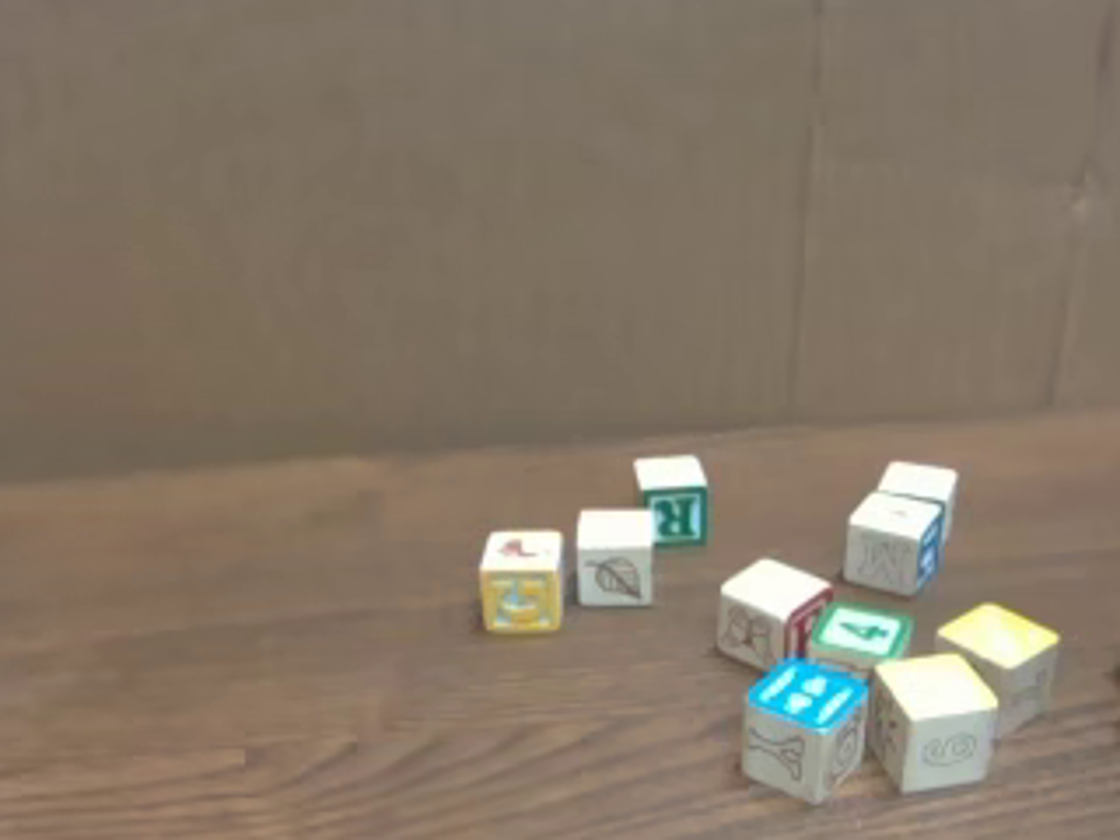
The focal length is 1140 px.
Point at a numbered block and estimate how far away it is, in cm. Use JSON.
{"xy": [936, 708], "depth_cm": 35.4}
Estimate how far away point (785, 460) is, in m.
0.595
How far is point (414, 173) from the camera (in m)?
0.567
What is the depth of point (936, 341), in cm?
62.0
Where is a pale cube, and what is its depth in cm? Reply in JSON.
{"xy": [771, 593], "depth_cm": 42.0}
